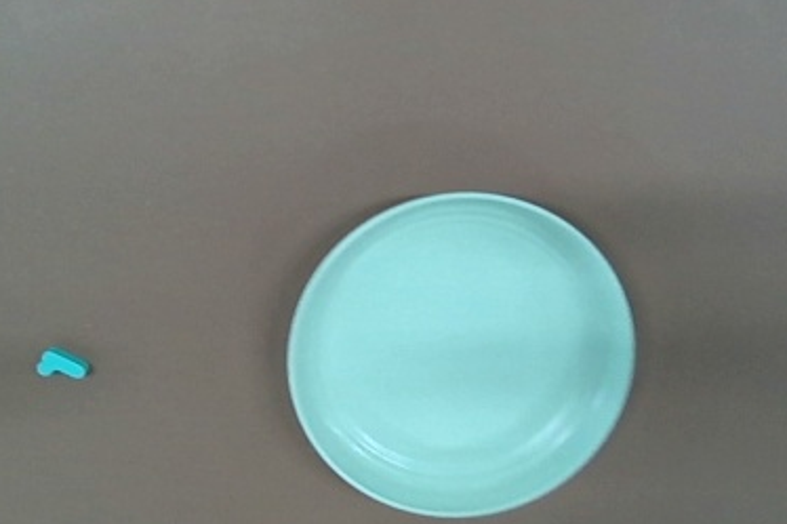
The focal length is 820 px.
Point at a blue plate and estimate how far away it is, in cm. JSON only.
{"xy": [466, 335], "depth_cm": 48.4}
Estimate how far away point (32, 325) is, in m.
0.476
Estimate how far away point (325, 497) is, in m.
0.515
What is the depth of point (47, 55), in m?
0.435
